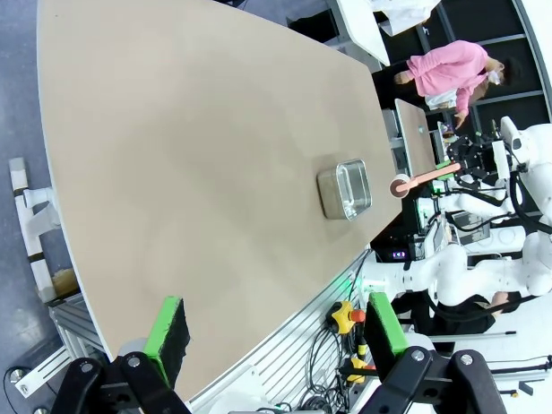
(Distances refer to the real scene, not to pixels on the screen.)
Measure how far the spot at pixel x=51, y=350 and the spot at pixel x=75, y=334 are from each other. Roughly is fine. 30 centimeters
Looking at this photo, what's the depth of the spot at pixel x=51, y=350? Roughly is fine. 92 centimeters
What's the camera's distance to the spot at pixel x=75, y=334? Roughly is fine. 80 centimeters
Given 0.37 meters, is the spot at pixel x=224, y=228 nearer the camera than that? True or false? false
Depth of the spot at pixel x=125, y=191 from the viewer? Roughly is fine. 35 centimeters
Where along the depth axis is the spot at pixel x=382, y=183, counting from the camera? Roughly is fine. 107 centimeters
